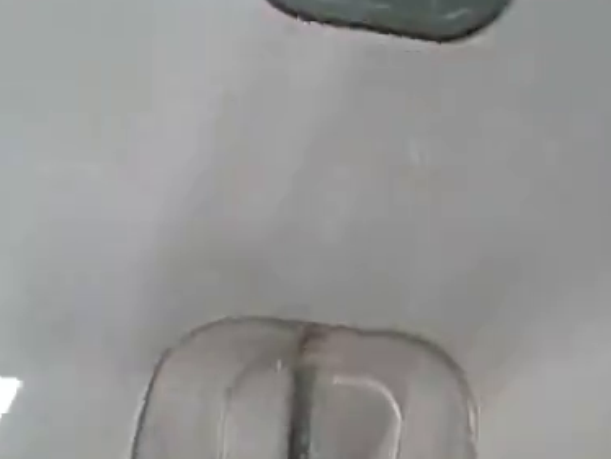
how far is point column 267, row 7 from point column 43, row 134 in real life
About 8.4 cm, straight-line.
How far from the camera would you say point column 61, row 105 is?
Somewhere near 21.2 cm.
What's the distance from my viewpoint to point column 347, row 111?
20.8 cm.
Estimate the distance between the camera and point column 90, row 62.
It's 21.0 cm away.
depth of point column 577, row 57
It's 20.9 cm away.
